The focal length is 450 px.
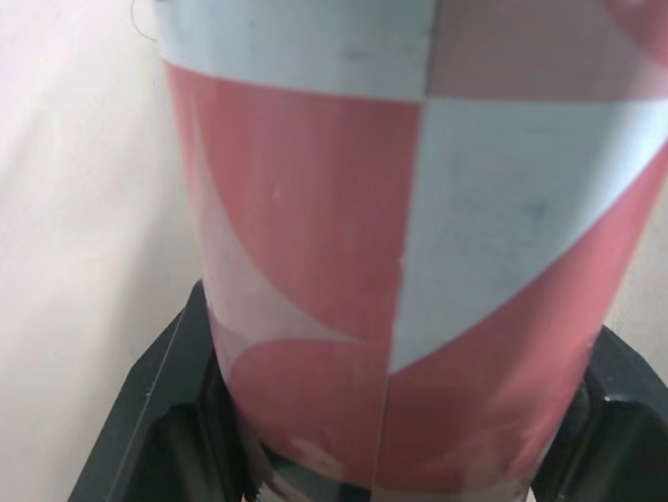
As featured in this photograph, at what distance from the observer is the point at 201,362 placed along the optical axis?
6.2cm

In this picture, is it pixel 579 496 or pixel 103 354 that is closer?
pixel 579 496

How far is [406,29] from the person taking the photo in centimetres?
4.2

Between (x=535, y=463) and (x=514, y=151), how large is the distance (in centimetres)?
4.6

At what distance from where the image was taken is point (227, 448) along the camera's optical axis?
0.209ft

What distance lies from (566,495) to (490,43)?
6.4 cm

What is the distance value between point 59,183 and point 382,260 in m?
0.15

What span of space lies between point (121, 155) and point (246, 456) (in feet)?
0.41

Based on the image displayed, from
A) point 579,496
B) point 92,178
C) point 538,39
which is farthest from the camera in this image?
point 92,178

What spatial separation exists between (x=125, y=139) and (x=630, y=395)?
161mm

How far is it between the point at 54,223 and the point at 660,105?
0.17m

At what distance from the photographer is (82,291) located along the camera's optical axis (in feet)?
0.45

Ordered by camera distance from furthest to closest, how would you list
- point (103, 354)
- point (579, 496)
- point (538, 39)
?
point (103, 354)
point (579, 496)
point (538, 39)

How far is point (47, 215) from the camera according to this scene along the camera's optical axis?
0.15 meters

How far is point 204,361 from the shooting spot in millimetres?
62

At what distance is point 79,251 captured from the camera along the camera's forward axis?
0.14 meters

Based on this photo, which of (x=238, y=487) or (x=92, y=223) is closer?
(x=238, y=487)

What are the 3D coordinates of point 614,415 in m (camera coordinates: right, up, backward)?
(0.038, -0.022, -0.061)

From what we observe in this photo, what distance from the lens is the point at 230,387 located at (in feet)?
0.20

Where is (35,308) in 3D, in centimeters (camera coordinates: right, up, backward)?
(-9.3, -1.8, -13.8)

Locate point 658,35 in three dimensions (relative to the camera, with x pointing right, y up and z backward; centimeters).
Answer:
(3.2, 2.1, -4.4)

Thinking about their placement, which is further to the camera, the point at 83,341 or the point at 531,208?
the point at 83,341

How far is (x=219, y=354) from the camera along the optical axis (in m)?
0.06
